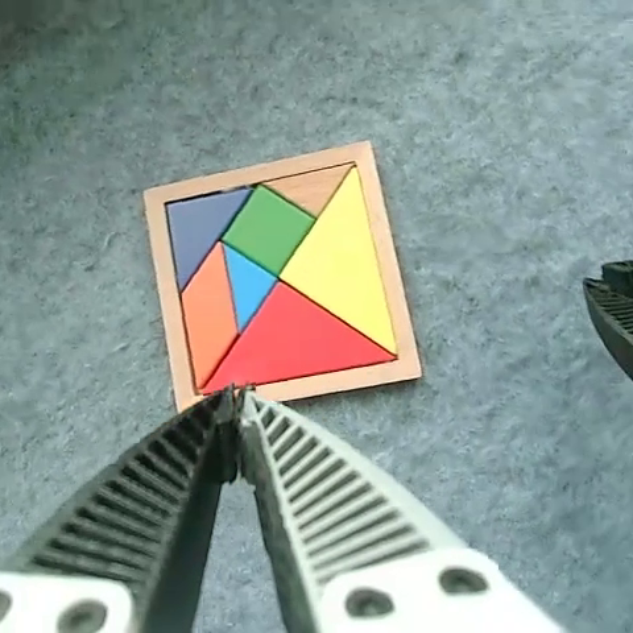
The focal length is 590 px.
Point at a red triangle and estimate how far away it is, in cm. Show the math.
Position in the image: (294, 339)
Edges: (282, 282), (299, 377)
Size in the image = √((299 - 282)² + (377 - 282)²) = 97 px
Actual size ≈ 4.8 cm
Distance = focal length × actual size / size in the image = 590 × 4.8 / 97 = 29.2 cm
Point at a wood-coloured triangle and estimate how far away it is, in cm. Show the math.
Position in the image: (309, 190)
Edges: (307, 173), (316, 216)
Size in the image = √((316 - 307)² + (216 - 173)²) = 44 px
Actual size ≈ 2.3 cm
Distance = focal length × actual size / size in the image = 590 × 2.3 / 44 = 30.8 cm
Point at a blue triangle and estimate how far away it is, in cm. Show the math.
Position in the image: (253, 282)
Edges: (232, 287), (276, 279)
Size in the image = √((276 - 232)² + (287 - 279)²) = 45 px
Actual size ≈ 2.3 cm
Distance = focal length × actual size / size in the image = 590 × 2.3 / 45 = 30.2 cm
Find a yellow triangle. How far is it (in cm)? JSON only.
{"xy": [332, 267], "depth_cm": 29.4}
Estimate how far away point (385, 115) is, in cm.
31.1
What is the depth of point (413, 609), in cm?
7.0
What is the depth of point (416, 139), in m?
0.307
